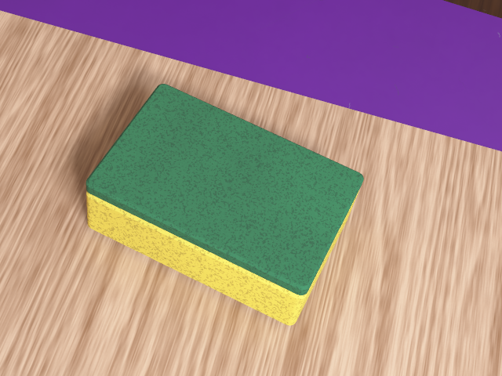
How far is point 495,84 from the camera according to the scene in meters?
0.427

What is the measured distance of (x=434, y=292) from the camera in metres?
0.354

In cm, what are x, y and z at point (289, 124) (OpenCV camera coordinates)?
(1.7, -2.9, 39.4)

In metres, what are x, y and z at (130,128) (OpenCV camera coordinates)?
(-0.047, -0.023, 0.341)

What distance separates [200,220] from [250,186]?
0.025m

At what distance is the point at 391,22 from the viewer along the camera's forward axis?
44.2cm

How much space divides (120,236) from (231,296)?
4.9cm

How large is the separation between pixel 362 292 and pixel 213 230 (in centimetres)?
7.0

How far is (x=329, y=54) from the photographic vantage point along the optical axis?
424 mm

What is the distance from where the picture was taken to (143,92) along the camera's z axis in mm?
393

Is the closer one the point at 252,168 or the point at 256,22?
the point at 252,168

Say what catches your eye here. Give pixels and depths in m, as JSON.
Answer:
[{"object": "sponge", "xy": [222, 201], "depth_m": 0.327}]

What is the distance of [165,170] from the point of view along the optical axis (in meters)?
0.332

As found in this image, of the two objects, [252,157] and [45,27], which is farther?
[45,27]

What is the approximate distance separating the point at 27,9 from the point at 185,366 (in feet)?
0.636

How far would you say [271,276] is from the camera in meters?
0.313

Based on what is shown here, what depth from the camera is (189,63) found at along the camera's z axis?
40.9 centimetres
